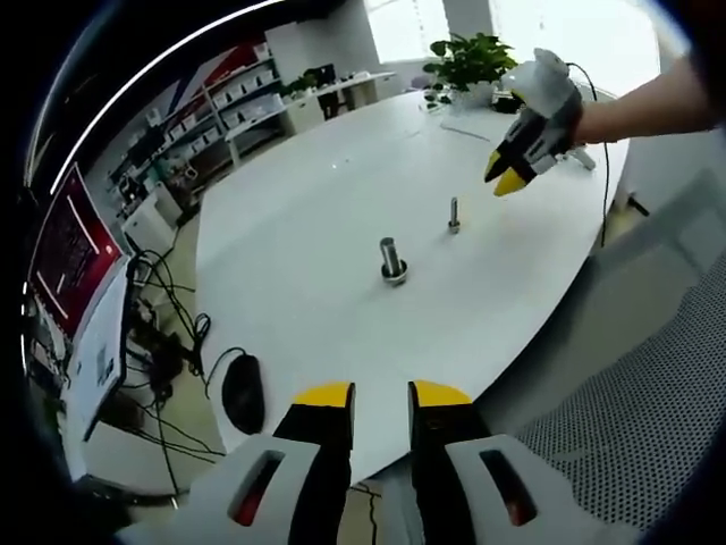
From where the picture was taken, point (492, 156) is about 275 millimetres away.
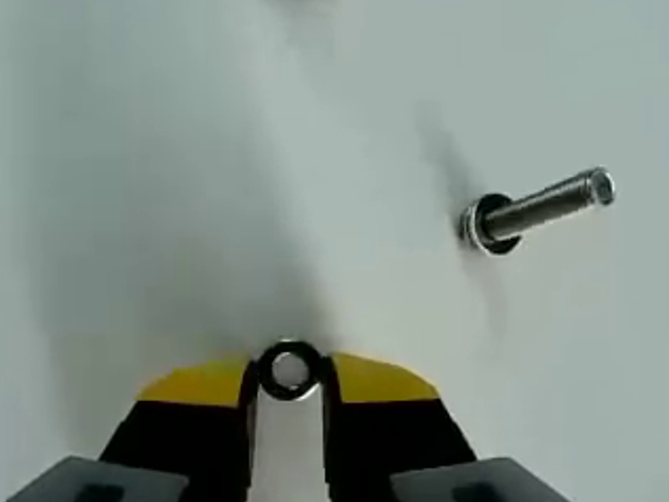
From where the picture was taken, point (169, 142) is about 131 millimetres away.
